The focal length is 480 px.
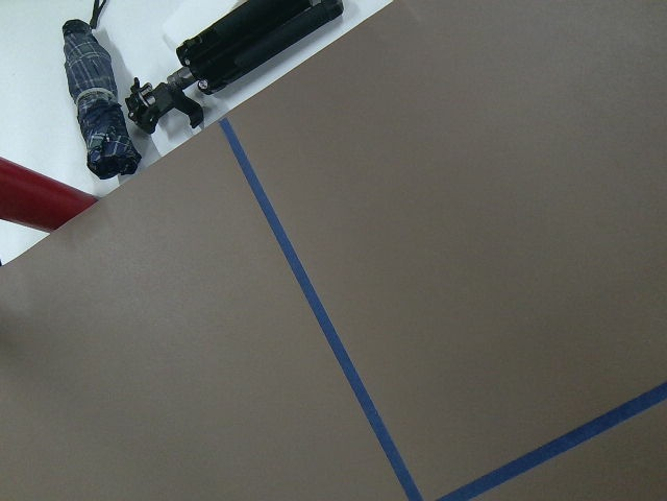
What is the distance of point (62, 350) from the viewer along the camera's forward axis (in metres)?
0.495

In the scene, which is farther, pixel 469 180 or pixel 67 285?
pixel 67 285

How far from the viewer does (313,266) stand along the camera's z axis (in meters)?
0.436

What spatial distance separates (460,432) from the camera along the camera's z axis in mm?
377

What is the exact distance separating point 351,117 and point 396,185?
81 mm

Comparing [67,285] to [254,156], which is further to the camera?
[67,285]

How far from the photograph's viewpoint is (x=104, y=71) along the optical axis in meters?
0.627

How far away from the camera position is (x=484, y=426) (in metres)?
0.373

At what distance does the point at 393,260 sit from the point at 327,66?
203 millimetres

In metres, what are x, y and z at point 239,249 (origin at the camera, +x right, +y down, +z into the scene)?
(-0.090, -0.003, 0.460)

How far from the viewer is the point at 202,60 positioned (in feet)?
1.878

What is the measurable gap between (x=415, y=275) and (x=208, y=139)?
9.90 inches

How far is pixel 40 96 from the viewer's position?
0.686 m

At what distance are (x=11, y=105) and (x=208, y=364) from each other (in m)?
0.535

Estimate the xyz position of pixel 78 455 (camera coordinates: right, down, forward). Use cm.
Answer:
(-24.7, 19.5, 46.7)

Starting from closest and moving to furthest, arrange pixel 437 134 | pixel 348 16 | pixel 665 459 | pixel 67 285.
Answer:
pixel 665 459 < pixel 437 134 < pixel 67 285 < pixel 348 16

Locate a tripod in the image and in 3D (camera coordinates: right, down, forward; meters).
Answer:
(255, 43), at (-0.094, -0.251, 0.580)

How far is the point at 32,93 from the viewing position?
2.270 ft
